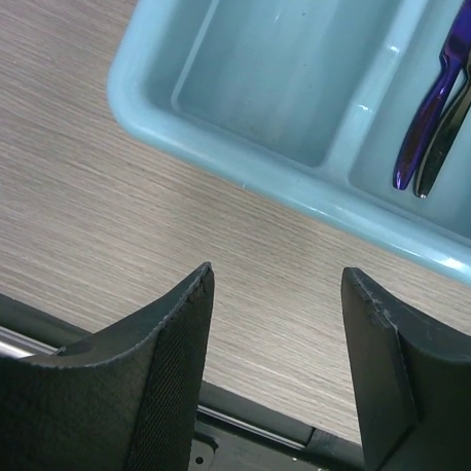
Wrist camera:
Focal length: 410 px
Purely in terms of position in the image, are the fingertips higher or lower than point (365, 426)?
Higher.

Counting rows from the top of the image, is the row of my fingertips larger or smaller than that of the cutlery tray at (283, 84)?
Larger.

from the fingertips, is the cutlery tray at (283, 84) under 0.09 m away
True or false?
False.

